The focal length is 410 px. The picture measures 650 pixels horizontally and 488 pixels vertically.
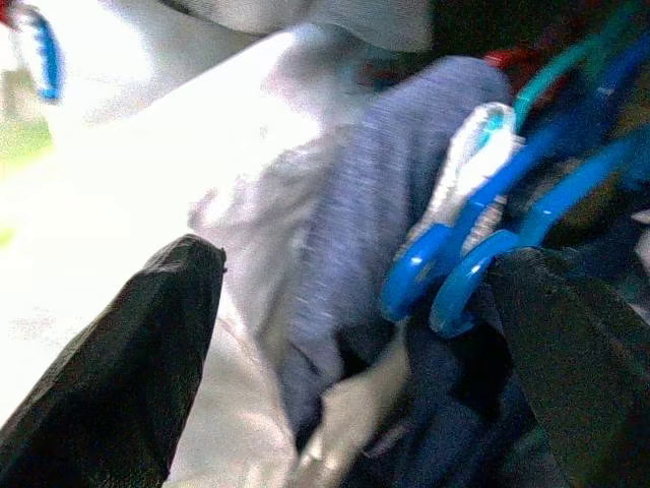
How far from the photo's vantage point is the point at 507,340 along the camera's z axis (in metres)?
0.10

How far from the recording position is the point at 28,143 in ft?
0.72

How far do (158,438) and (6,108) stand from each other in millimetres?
214

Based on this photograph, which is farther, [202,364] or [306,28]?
[306,28]

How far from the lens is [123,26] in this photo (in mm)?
187

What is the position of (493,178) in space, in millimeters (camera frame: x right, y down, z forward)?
(51, -18, 125)

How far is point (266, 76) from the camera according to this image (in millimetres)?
185

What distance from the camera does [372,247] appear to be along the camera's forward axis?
14.2 cm

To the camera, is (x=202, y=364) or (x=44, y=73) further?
(x=44, y=73)

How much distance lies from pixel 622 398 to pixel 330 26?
0.628 ft

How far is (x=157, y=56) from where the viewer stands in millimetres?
199

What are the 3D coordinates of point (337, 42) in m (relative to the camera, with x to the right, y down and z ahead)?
(0.006, -0.098, 0.204)

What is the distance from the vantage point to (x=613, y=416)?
6.1 centimetres

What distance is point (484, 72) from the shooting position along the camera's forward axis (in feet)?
0.46

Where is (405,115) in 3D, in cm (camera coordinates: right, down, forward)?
(2.6, -4.0, 13.4)

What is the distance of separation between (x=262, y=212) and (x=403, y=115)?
0.278 feet

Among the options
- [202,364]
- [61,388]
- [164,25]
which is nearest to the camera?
[61,388]

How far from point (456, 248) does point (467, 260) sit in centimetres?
1.7

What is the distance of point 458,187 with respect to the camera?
12.9 centimetres

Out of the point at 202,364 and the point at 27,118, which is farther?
the point at 27,118

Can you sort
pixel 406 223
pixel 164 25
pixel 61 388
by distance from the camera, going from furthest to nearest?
pixel 164 25, pixel 406 223, pixel 61 388

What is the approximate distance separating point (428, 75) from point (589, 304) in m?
0.10

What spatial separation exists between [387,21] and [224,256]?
0.16 meters
